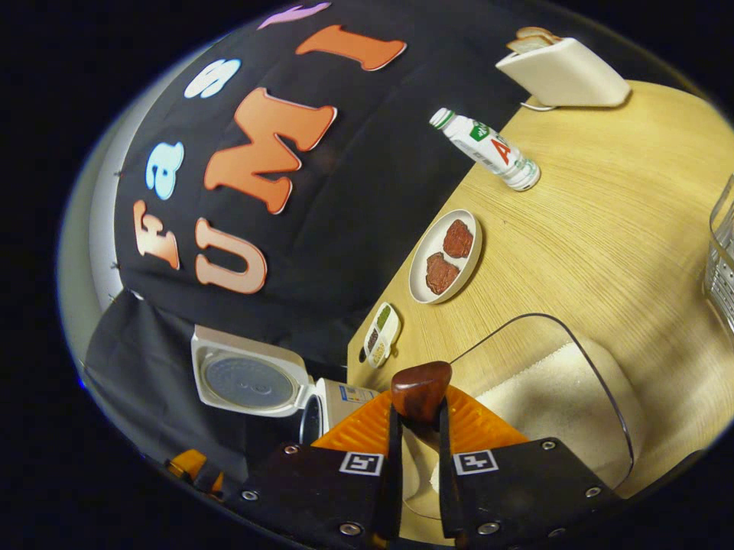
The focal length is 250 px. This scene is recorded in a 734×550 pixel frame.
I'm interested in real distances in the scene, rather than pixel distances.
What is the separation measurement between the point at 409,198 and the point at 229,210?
21.07 inches

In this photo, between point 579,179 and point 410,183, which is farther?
point 410,183

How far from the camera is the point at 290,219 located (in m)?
0.677

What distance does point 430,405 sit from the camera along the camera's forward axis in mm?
99

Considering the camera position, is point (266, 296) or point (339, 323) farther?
point (339, 323)

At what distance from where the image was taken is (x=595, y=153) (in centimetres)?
18.2

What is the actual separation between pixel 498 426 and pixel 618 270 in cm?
20.6

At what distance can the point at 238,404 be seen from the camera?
0.422 meters

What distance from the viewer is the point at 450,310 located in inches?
15.69

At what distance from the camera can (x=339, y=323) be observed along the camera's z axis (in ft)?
3.196

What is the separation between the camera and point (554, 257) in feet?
0.743

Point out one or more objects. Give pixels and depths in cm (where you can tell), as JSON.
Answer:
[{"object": "clear rice container", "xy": [575, 382]}, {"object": "table", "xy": [613, 252], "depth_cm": 14.8}]

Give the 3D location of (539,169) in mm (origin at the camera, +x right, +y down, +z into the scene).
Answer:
(258, -195, 281)

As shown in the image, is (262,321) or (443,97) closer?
(443,97)

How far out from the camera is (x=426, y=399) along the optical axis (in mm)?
98

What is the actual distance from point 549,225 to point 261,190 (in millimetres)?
675

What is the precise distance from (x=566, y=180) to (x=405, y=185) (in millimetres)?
450

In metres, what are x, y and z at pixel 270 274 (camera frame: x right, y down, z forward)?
(-0.329, -0.003, 0.787)
